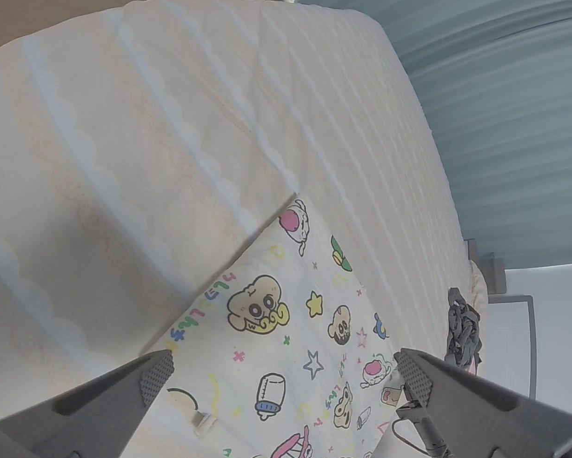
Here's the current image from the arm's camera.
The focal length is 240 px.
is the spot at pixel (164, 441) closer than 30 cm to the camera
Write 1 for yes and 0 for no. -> 1
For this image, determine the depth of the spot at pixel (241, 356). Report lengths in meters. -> I'd estimate 0.140 m.
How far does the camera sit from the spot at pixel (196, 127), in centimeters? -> Estimated at 18.4 cm.
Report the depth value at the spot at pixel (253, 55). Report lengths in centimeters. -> Around 24.6 cm.
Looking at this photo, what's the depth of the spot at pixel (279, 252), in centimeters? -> Estimated at 19.1 cm.
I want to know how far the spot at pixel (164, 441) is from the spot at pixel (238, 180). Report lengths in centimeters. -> roughly 20.8 cm
